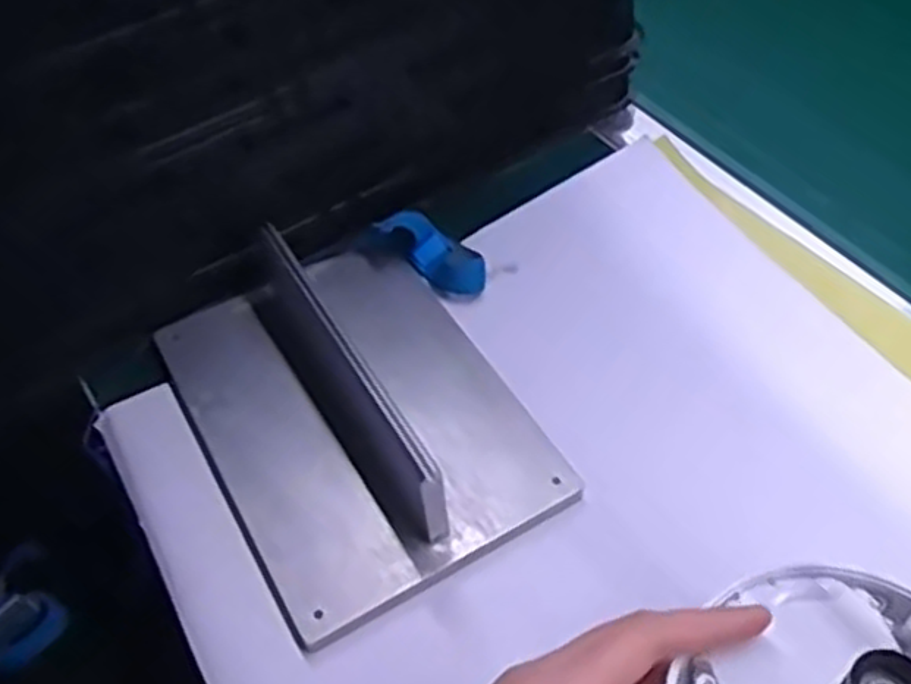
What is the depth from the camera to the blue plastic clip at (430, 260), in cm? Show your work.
Edges: (382, 220), (483, 292)
True span across the view ≈ 6.9 cm
Apparent span = √((483 − 382)² + (292 − 220)²) = 124 px
Focal length ≈ 940 px
Distance from the camera = focal length × true span / apparent span = 940 × 6.9 / 124 = 52.3 cm
